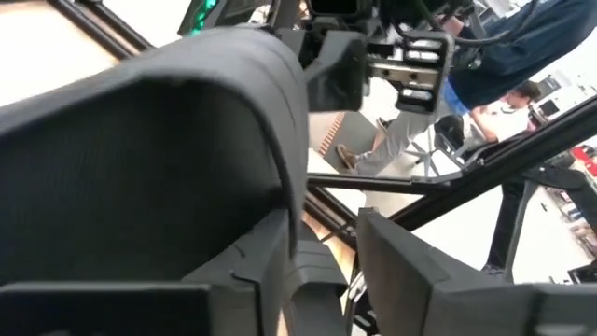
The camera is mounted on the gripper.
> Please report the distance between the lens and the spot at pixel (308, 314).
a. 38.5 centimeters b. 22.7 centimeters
a
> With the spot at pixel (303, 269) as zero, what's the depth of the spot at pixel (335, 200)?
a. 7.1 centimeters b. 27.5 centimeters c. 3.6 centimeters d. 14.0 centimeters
b
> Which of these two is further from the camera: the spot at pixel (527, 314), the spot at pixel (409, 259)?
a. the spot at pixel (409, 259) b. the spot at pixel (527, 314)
a
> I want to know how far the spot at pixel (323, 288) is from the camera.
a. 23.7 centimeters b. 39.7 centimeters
b
